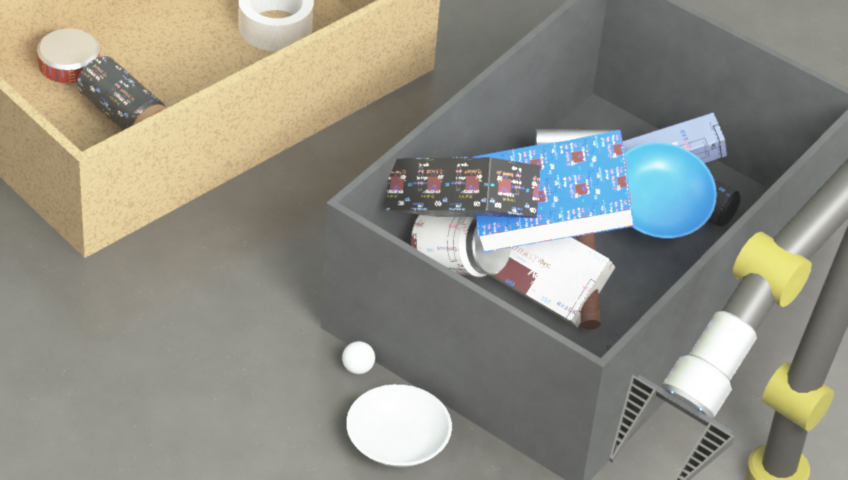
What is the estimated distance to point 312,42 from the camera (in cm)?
308.9

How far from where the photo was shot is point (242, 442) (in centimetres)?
282.5

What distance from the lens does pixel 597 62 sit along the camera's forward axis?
3.263 m

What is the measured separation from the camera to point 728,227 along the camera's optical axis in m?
3.132

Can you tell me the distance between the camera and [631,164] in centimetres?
307.8

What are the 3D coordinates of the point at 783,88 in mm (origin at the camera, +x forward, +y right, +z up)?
(3071, 468, 197)

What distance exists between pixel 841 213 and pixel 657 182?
620mm

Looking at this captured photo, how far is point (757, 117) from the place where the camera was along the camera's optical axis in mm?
3130

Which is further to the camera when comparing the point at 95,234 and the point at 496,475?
the point at 95,234

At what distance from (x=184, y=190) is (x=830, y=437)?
0.888m

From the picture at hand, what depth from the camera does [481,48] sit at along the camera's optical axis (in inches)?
132.30

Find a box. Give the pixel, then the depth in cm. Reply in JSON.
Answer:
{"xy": [464, 187], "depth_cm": 280.3}

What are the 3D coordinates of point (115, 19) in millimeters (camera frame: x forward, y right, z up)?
(3350, -438, 313)

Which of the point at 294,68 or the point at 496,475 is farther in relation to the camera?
the point at 294,68

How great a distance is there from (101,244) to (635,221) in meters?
0.687

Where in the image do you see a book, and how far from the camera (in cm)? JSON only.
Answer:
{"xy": [567, 192], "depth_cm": 287.1}

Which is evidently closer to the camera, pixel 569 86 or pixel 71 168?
pixel 71 168

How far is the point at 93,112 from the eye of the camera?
3.211 metres

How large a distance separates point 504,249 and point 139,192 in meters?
0.475
